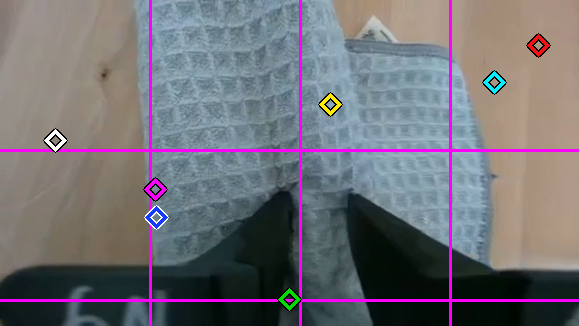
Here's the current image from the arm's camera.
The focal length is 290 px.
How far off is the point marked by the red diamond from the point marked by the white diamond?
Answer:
about 0.245 m
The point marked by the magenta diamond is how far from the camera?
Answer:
about 0.097 m
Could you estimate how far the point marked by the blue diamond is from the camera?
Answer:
about 0.096 m
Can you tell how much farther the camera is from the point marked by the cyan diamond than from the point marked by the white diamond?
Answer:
about 0.058 m
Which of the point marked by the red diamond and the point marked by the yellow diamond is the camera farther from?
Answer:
the point marked by the red diamond
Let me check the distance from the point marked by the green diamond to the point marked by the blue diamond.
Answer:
about 0.055 m
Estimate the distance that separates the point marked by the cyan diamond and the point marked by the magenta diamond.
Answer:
about 0.175 m
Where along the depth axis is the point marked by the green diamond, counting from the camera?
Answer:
about 0.106 m
